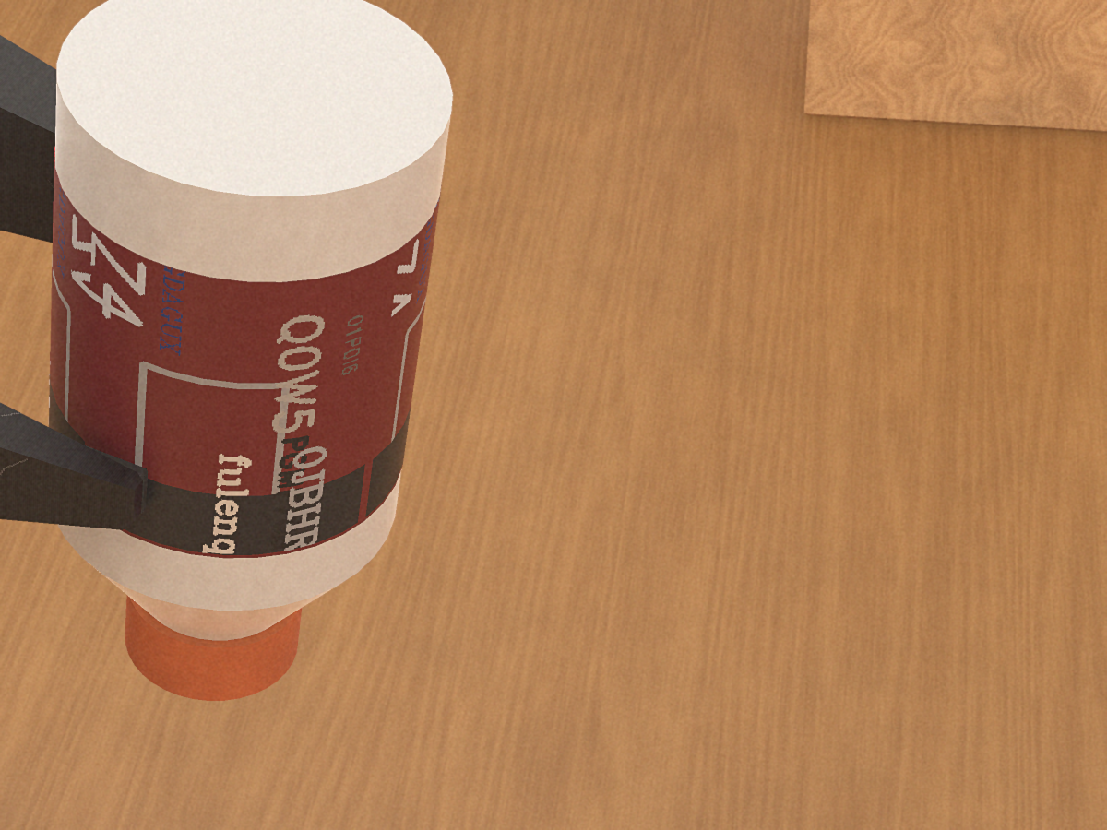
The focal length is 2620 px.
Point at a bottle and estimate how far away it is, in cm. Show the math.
Pixel: (241, 306)
Opposite edges: (49, 343), (417, 354)
Size in pixels = √((417 − 49)² + (354 − 343)²) = 368 px
Actual size ≈ 5.6 cm
Depth = focal length × actual size ÷ size in pixels = 2620 × 5.6 ÷ 368 = 39.9 cm
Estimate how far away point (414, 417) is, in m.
1.67
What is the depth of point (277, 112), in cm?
37.7
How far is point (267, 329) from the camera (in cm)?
37.7
